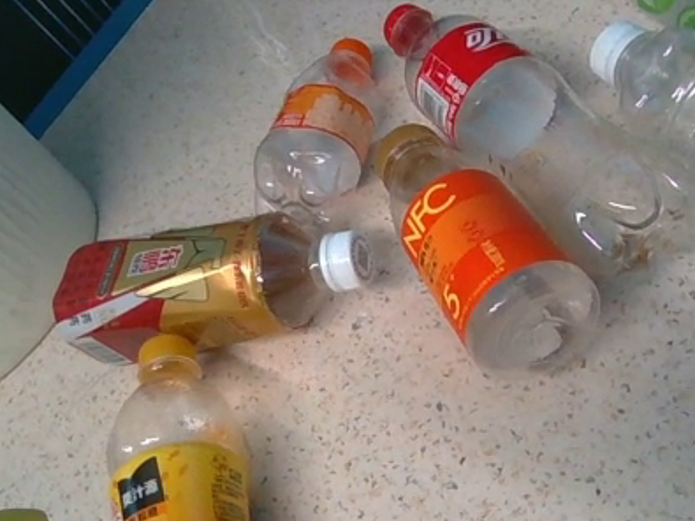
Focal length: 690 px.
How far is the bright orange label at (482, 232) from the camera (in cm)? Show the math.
True size ≈ 5.2 cm
Endpoints: (424, 278), (520, 204)
Size in the image = √((520 − 424)² + (278 − 204)²) = 121 px
Distance from the camera = focal length × true size / size in the image = 690 × 5.2 / 121 = 29.7 cm
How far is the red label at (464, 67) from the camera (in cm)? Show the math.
True size ≈ 5.6 cm
Endpoints: (427, 115), (495, 30)
Size in the image = √((495 − 427)² + (115 − 30)²) = 109 px
Distance from the camera = focal length × true size / size in the image = 690 × 5.6 / 109 = 35.4 cm
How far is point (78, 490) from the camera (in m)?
0.391
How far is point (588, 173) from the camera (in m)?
0.291
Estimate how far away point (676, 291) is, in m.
0.304
